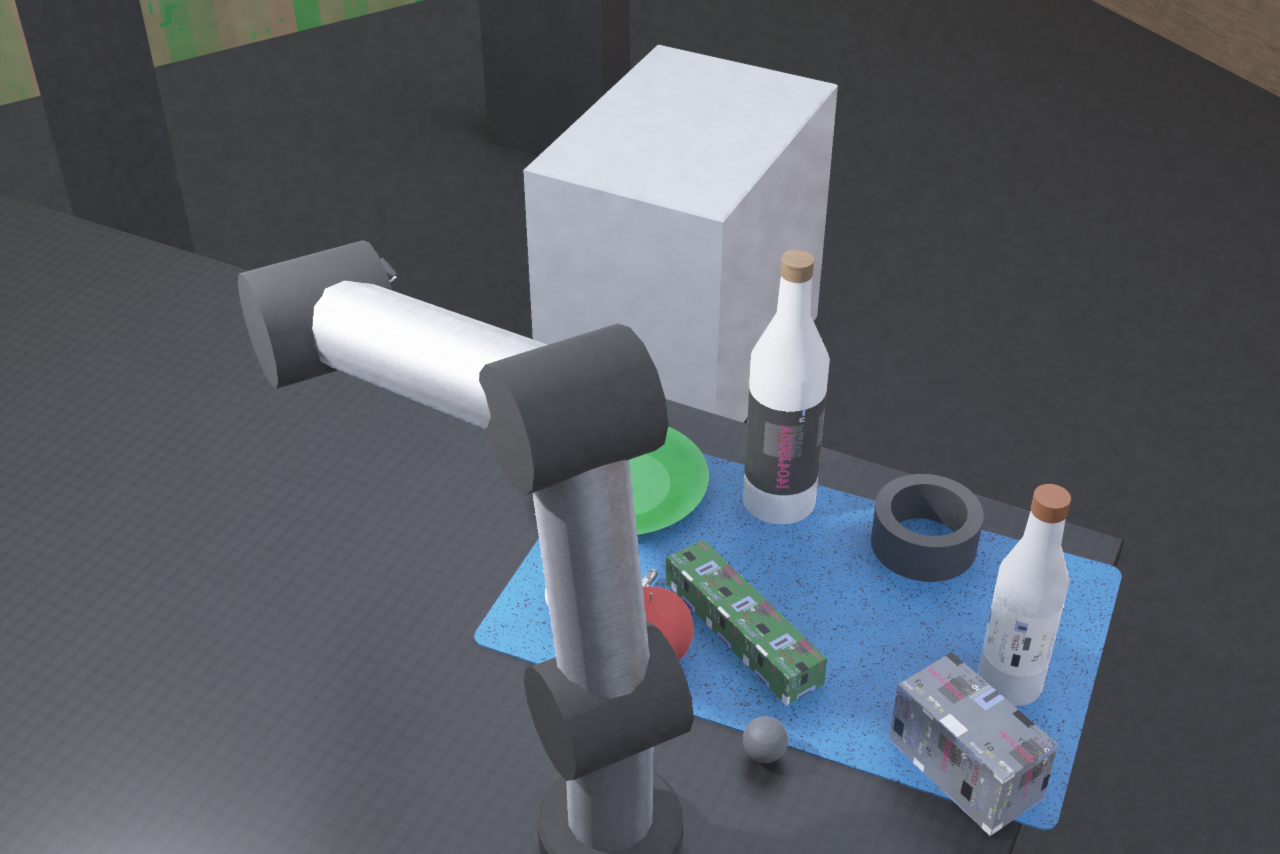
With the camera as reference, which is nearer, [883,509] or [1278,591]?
[883,509]

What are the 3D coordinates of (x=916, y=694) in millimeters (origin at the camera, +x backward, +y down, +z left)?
(-1330, 228, -236)

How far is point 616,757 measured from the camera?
1166mm

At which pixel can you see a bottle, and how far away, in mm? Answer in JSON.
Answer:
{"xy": [786, 403], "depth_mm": 1499}

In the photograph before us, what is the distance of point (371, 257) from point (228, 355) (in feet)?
2.273

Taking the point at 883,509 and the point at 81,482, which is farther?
the point at 81,482

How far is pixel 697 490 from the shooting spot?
1.620 m

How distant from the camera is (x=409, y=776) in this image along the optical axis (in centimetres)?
135.9

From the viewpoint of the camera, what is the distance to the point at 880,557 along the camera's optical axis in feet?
5.105

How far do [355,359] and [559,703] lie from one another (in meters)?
0.293

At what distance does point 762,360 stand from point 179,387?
0.705m

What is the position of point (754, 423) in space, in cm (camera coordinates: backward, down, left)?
(-153.8, -0.3, -11.3)

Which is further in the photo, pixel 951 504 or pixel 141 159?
pixel 141 159

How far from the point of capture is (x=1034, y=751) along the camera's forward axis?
4.209 ft

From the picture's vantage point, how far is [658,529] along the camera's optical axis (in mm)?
1572

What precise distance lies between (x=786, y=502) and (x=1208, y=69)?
3.264m

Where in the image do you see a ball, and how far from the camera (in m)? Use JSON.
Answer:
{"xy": [765, 739], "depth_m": 1.343}

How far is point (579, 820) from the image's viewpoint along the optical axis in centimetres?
124.9

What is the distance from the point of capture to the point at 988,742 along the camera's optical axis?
1.290m
